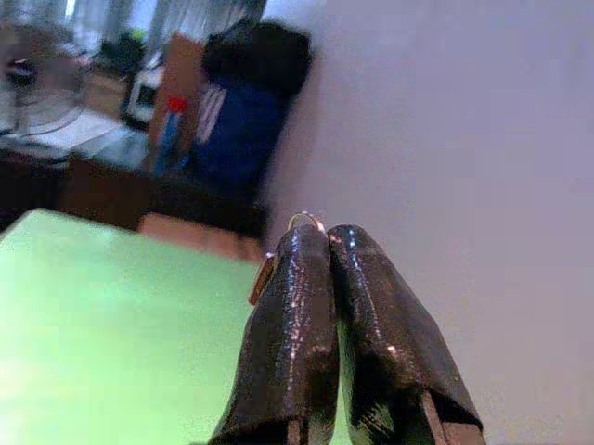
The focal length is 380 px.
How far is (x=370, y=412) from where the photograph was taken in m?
0.063

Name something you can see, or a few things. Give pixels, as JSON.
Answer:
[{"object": "pale wall", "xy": [445, 140]}, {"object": "keys", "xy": [264, 278]}]

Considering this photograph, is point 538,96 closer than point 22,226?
Yes

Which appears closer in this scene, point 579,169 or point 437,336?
point 437,336

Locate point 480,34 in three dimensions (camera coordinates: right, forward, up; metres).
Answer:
(0.217, 0.445, 0.221)

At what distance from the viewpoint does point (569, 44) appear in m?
0.332

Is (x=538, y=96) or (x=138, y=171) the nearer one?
(x=538, y=96)

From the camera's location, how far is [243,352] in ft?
0.209

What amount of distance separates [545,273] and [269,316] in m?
0.310

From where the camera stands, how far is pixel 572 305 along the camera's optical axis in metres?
0.272

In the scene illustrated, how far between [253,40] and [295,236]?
1.038m

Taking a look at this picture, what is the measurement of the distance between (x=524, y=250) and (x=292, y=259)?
0.313m

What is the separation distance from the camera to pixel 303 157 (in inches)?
34.70

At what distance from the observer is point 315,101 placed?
3.004 ft

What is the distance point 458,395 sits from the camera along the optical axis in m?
0.059

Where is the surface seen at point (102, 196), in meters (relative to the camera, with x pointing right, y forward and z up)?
(-0.464, 0.883, 0.056)

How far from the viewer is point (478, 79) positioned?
428mm

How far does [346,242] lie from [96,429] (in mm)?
313
